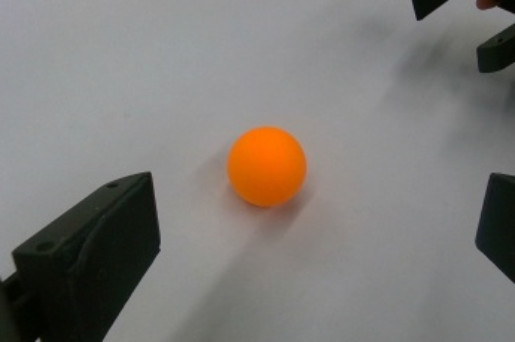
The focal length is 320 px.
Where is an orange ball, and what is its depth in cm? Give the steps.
Pixel: (267, 164)
Opposite edges: (266, 127), (266, 207)
Size in pixels = 207 − 127 = 80 px
Actual size ≈ 3.9 cm
Depth = focal length × actual size ÷ size in pixels = 320 × 3.9 ÷ 80 = 15.6 cm
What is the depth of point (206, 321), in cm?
13.8
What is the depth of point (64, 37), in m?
0.22
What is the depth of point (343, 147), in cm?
21.1
